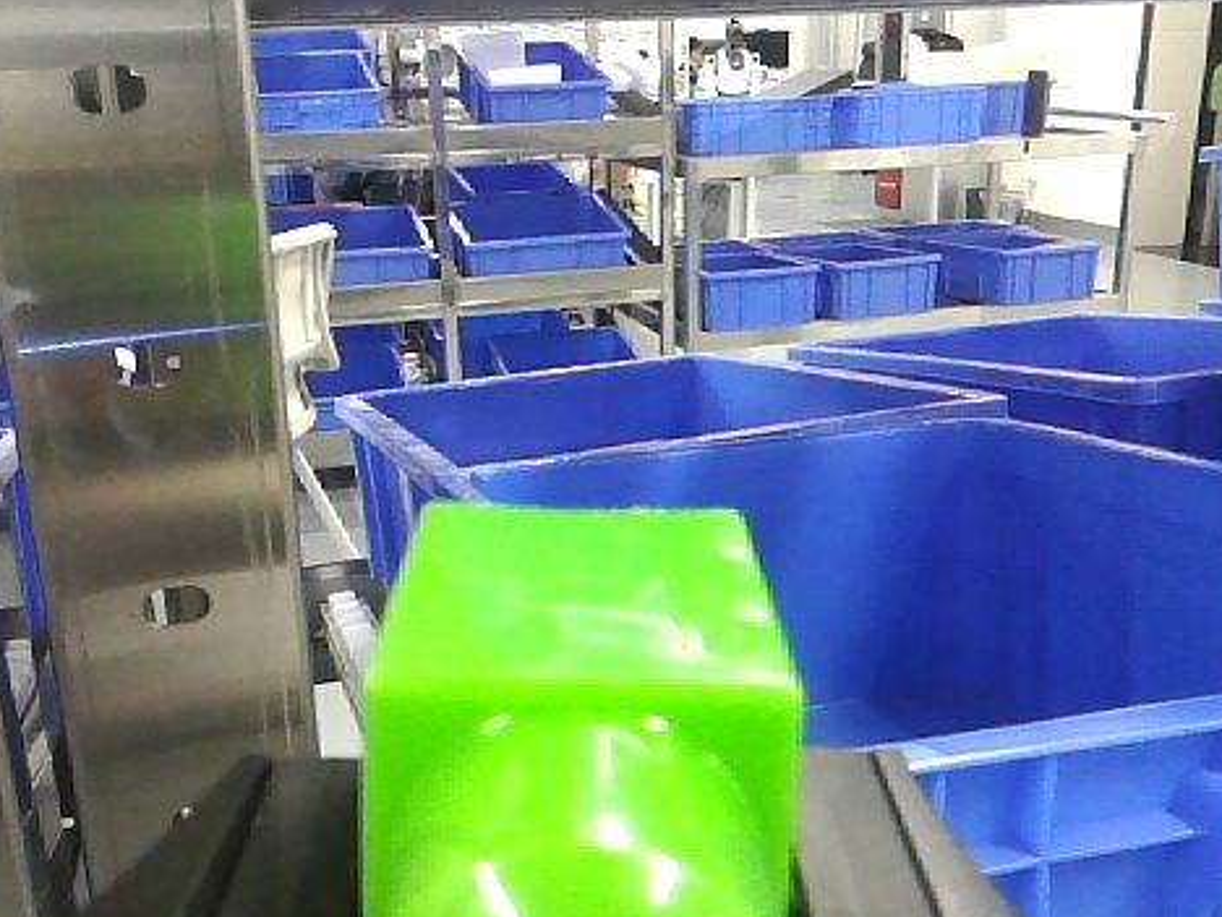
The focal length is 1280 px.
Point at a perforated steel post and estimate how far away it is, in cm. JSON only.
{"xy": [110, 346], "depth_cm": 23.4}
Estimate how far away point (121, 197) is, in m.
0.229
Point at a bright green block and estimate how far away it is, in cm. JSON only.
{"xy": [578, 790], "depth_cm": 8.0}
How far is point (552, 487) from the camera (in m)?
0.661
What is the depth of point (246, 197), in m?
0.236
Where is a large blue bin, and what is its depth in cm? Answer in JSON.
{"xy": [970, 581], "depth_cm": 73.4}
